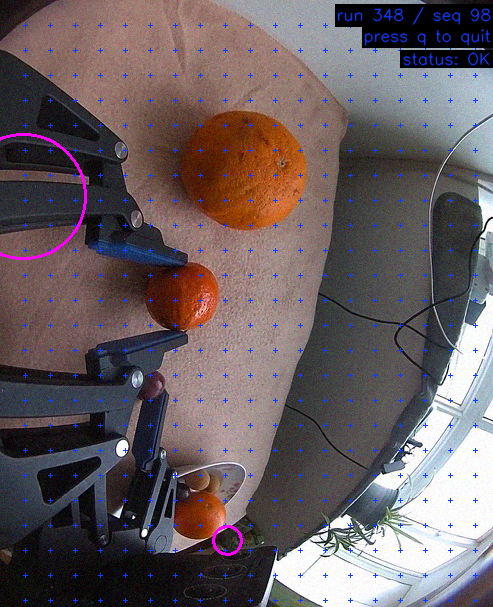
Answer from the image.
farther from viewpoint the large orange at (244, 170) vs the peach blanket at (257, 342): The peach blanket.
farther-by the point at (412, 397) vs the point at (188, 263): 15 centimetres.
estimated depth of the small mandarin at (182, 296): 11 centimetres.
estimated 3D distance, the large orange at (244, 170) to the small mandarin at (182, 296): 7 centimetres.
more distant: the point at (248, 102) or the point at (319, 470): The point at (319, 470).
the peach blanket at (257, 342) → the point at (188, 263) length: 11 centimetres.
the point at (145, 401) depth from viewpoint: 14 centimetres.
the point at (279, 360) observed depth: 24 centimetres.
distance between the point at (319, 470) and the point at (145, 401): 48 centimetres.
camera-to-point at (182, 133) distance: 11 centimetres.
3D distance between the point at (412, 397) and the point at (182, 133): 43 centimetres.
